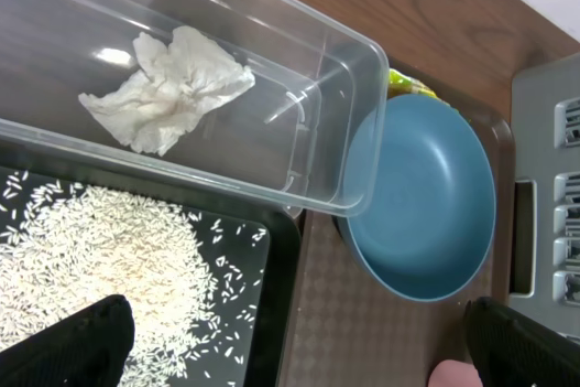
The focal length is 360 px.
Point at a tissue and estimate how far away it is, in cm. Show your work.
Location: (189, 78)
Endpoints: (117, 139), (213, 42)
Span in the image = √((213 - 117)² + (139 - 42)²) = 136 px
Physical span ≈ 10.2 cm
Distance from the camera = focal length · physical span / span in the image = 360 · 10.2 / 136 = 27.0 cm
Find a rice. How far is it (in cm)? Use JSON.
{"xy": [101, 244], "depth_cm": 25.8}
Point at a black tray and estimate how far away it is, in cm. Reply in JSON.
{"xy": [52, 164], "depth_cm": 24.7}
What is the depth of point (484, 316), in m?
0.089
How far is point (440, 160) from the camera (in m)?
0.407
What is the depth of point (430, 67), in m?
0.442
